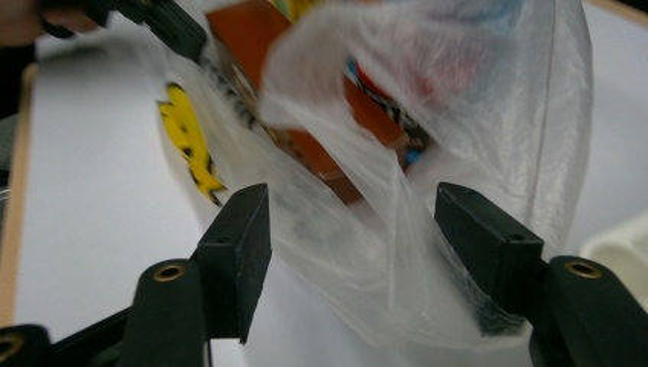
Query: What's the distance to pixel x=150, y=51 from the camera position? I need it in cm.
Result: Around 31 cm.
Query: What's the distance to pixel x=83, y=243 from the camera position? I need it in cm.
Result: Around 19 cm.
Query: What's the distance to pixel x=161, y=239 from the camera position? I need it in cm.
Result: Around 19 cm.
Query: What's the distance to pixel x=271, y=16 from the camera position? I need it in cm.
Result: Around 23 cm.
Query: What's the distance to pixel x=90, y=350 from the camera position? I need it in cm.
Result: Around 6 cm.
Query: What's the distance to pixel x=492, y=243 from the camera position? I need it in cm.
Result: Around 7 cm.
